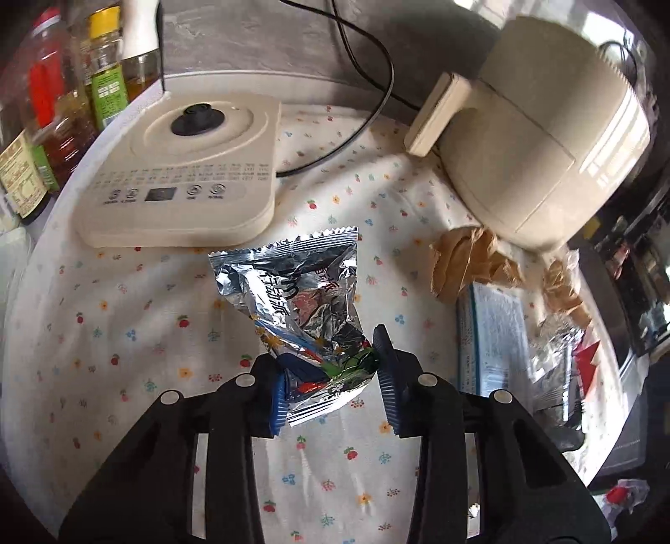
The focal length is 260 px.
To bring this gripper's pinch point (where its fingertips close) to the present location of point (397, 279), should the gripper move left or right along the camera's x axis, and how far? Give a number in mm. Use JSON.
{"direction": "right", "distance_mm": 47}

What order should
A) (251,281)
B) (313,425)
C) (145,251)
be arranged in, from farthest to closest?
1. (145,251)
2. (313,425)
3. (251,281)

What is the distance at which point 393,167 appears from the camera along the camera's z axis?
0.866ft

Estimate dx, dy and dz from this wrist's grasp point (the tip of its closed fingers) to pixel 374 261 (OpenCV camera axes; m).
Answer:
(0.030, -0.040, 0.062)

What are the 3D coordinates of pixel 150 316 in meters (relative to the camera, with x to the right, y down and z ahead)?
(-0.114, 0.030, 0.128)

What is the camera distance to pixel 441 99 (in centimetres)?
20.1

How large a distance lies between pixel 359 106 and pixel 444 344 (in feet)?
1.073

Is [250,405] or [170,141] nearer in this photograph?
[250,405]

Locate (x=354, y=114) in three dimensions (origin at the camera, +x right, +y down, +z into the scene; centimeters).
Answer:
(2.6, -19.8, 28.9)

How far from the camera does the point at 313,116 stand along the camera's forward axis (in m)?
0.269

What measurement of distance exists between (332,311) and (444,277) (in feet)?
0.386

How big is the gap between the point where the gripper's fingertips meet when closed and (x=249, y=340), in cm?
5.1

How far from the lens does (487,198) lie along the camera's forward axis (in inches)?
8.99

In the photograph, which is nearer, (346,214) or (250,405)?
(250,405)

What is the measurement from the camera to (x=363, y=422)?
129 mm

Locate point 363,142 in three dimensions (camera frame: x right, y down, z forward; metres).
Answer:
(0.034, -0.149, 0.277)

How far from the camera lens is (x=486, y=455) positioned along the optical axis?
0.156 feet

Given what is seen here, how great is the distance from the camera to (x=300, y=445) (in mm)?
114

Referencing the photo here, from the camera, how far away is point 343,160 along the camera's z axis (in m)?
0.246

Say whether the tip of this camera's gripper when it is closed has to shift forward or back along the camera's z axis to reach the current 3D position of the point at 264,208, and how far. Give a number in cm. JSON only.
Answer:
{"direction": "forward", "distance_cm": 3.0}

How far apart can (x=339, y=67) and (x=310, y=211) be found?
25.1cm

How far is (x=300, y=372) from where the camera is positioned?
0.294 ft

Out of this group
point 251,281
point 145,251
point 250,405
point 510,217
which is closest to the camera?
point 250,405

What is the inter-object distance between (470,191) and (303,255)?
233 millimetres

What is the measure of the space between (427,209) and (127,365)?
10.78 inches

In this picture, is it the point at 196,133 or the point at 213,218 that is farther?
the point at 196,133

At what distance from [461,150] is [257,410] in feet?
1.012
